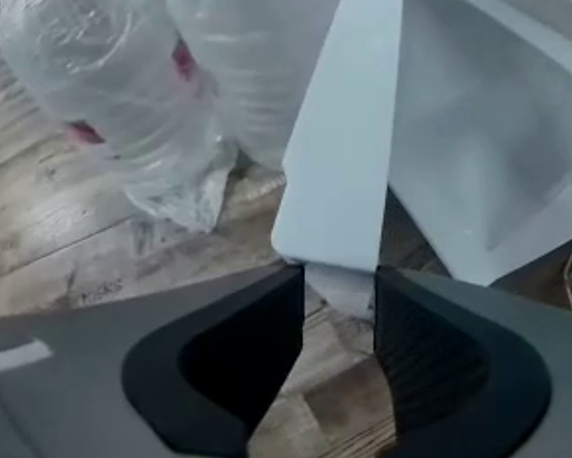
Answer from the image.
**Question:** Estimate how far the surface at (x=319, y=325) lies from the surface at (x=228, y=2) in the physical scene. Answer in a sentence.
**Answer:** The segment joining the surface at (x=228, y=2) and the surface at (x=319, y=325) has a length of 0.46 m.

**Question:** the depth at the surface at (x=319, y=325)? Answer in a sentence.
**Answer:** The depth of the surface at (x=319, y=325) is 0.49 m.

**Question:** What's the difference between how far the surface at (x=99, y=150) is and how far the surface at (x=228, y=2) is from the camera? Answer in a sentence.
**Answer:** With the surface at (x=228, y=2) set to zero depth, the surface at (x=99, y=150) sits at 0.20 m.

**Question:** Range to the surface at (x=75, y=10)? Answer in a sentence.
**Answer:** The camera depth at the surface at (x=75, y=10) is 0.26 m.

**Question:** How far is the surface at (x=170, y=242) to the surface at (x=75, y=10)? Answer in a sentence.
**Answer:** The distance separating the surface at (x=170, y=242) and the surface at (x=75, y=10) is roughly 0.41 m.

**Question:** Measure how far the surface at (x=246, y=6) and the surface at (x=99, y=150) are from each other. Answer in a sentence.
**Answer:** As the crow flies, the surface at (x=246, y=6) to the surface at (x=99, y=150) is 0.34 m.

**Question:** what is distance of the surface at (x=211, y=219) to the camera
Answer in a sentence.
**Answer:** Relative to the camera, the surface at (x=211, y=219) sits at a depth of 0.56 m.

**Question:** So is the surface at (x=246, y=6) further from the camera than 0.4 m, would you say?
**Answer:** Nope.

